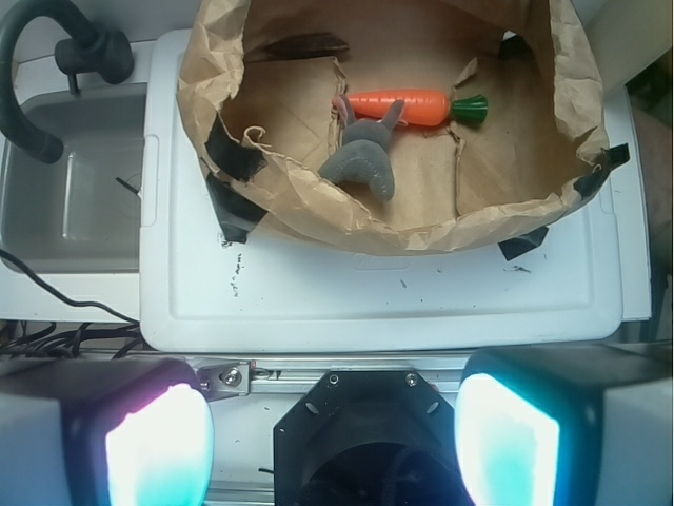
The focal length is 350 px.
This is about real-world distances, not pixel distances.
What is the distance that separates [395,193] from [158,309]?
0.222m

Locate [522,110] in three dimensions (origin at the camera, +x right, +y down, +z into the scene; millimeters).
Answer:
(169, -123, 279)

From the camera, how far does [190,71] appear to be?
192 mm

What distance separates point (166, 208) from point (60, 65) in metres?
0.174

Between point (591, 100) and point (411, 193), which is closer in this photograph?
point (591, 100)

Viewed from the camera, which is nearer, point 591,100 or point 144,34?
point 591,100

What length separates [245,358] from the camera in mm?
282

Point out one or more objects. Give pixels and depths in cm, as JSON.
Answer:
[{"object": "gray toy sink", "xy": [74, 201], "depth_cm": 33.0}, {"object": "bag", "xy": [317, 216], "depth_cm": 17.5}, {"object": "carrot", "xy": [411, 105], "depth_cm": 28.3}, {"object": "gray animal", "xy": [363, 160], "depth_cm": 24.9}, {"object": "black faucet", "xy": [97, 57], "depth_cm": 29.2}]

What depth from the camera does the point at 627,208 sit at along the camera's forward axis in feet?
0.948

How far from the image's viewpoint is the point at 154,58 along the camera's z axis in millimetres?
314

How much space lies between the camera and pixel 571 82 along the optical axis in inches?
7.56

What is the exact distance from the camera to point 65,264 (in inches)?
12.42

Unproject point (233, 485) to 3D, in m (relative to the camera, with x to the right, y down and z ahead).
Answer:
(-0.072, 0.188, 0.277)

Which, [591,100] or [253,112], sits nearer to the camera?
[591,100]

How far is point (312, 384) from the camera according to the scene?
27.8 cm

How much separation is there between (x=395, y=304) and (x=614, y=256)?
198 mm

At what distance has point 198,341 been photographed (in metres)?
0.285

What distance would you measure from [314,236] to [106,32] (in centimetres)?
29.1
